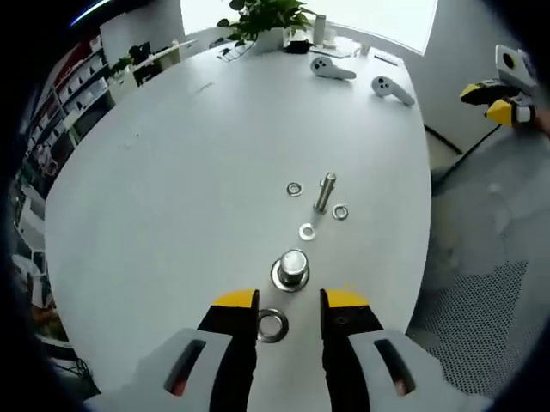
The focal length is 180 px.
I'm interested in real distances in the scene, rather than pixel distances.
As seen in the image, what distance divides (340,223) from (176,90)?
603 millimetres

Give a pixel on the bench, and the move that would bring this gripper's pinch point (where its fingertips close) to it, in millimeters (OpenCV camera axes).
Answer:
[173,189], offset (-161, -80, 99)

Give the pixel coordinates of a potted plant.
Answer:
(266,19)

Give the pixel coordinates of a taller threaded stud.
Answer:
[325,192]

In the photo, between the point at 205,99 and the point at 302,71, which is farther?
the point at 302,71

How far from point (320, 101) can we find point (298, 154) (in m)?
0.181

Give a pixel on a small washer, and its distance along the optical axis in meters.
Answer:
(307, 231), 0.199 meters

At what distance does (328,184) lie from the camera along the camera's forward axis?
6.45 inches

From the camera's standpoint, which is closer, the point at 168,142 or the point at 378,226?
the point at 378,226

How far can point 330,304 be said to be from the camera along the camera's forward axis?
83mm

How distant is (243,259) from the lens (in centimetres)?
18.3

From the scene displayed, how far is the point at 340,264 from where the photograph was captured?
0.595 feet

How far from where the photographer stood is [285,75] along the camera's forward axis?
16.29 inches

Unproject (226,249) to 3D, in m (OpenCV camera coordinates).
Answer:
(-0.066, 0.043, 0.187)

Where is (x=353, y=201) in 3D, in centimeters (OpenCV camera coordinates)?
(8.3, -1.1, 21.8)

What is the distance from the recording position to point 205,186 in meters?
0.226

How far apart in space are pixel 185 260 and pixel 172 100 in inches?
17.99

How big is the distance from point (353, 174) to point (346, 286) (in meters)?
0.148

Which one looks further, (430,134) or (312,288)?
(430,134)

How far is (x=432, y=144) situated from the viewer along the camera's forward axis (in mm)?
1422

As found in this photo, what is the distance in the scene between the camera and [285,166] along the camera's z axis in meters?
0.242
